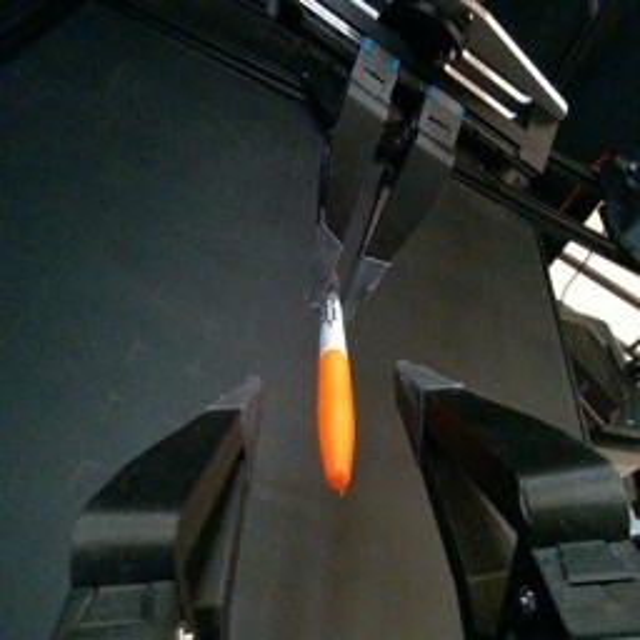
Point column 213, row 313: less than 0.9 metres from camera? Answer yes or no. Yes
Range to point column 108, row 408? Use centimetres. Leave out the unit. 30.7
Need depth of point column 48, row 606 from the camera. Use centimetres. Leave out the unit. 24.2
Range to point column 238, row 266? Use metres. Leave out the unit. 0.414
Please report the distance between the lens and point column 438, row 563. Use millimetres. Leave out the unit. 331
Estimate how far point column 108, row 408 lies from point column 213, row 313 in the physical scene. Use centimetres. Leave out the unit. 11.2
